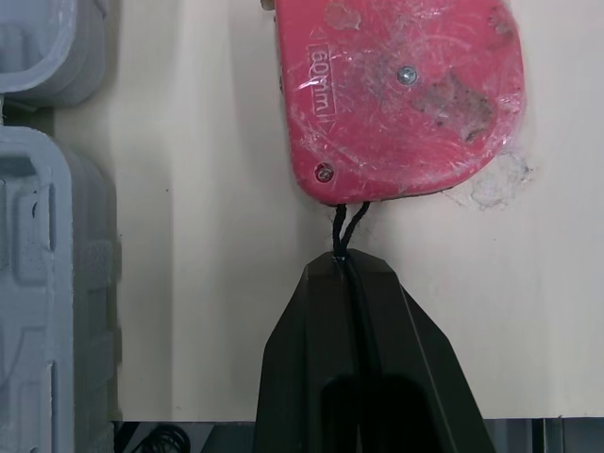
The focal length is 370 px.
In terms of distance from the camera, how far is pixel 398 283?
3.20 inches

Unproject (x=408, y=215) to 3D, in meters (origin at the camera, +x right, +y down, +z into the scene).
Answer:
(0.028, -0.004, 0.103)

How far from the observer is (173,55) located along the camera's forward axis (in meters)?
0.107

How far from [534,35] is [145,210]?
4.68 inches

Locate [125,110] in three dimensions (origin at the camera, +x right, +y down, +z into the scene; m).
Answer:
(-0.053, -0.035, 0.107)

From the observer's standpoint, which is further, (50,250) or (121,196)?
(121,196)

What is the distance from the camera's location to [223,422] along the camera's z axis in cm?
10.4

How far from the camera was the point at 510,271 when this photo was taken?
0.102 metres

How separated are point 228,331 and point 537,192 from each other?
0.309ft

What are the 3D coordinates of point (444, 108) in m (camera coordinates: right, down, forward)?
(0.032, -0.029, 0.087)

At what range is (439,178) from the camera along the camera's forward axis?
8.7 cm

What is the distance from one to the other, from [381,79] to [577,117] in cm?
5.8

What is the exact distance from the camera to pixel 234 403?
4.08 inches

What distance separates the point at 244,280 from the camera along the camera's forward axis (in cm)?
10.5

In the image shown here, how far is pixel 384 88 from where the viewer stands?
0.087 m

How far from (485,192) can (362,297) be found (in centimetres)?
5.3

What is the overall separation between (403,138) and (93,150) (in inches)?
3.44

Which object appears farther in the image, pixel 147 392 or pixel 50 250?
pixel 147 392

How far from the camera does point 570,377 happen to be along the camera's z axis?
0.328 ft

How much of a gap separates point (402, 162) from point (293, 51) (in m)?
0.037
